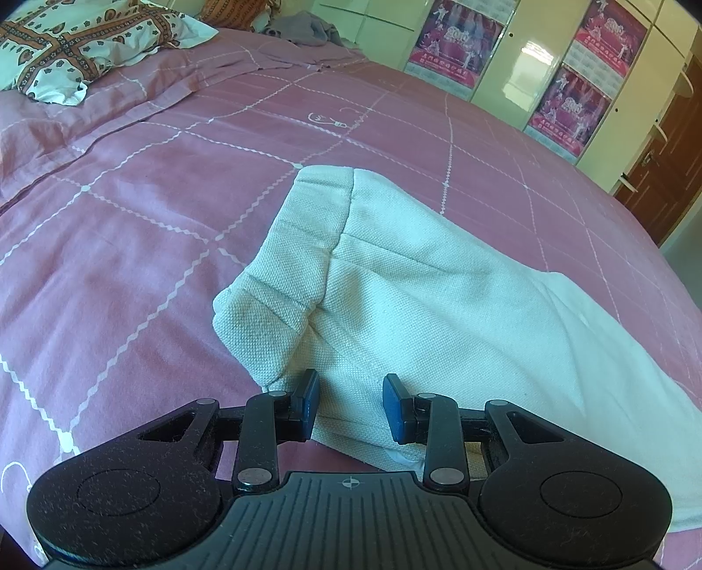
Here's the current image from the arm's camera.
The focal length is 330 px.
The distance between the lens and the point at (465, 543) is forty-three millimetres.
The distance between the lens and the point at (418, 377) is one hundred fifty-one millimetres.
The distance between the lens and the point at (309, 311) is one hundred fifty-six millimetres.
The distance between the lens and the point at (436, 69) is one thousand four hundred fifteen millimetres.
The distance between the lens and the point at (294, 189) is two hundred eight millimetres.
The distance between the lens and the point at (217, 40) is four hundred forty-seven millimetres.
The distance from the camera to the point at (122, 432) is one hundred thirteen millimetres.
